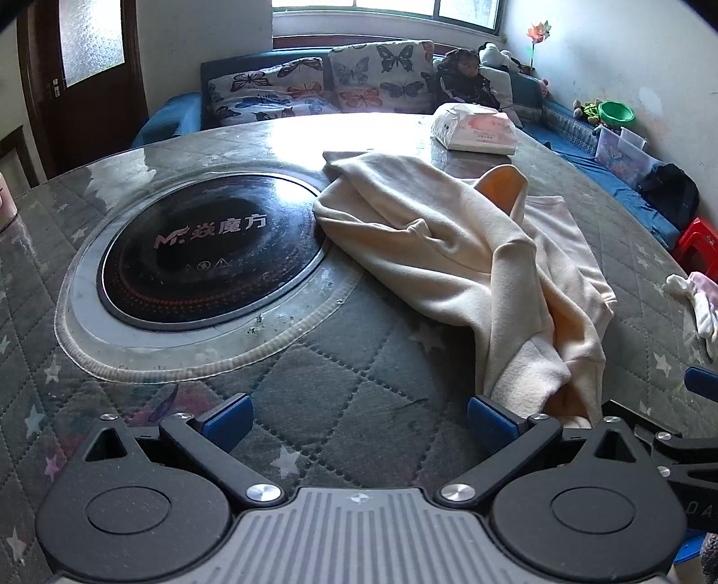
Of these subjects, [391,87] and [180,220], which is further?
[391,87]

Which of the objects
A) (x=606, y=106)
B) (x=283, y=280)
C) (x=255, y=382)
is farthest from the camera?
(x=606, y=106)

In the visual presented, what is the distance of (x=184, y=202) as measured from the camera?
0.32 m

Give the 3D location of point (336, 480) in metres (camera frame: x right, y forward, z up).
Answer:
(-0.013, 0.153, -0.082)

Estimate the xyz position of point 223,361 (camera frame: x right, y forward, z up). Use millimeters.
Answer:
(-85, 192, -28)

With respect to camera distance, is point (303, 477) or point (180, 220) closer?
point (303, 477)

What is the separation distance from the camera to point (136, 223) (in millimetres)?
294

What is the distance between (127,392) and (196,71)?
6.557 feet

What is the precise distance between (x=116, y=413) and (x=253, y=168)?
324 mm

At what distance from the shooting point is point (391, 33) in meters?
1.91

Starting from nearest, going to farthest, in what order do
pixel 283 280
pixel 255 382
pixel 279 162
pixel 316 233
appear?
pixel 255 382
pixel 283 280
pixel 316 233
pixel 279 162

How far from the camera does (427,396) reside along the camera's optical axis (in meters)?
0.19

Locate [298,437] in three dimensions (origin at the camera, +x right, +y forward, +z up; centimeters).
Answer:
(-3.4, 16.7, -6.4)

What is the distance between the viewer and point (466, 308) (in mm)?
187

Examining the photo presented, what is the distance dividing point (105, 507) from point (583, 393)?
0.671ft

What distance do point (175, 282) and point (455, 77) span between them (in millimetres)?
1927

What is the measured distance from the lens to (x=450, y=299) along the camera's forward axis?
200 mm

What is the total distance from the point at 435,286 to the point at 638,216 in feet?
5.37

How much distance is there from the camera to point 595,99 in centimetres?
154.9

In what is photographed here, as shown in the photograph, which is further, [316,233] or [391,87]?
[391,87]

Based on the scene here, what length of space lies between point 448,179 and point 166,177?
1.163 feet

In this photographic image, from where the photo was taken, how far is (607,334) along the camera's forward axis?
0.23 meters

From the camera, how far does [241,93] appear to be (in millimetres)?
1328
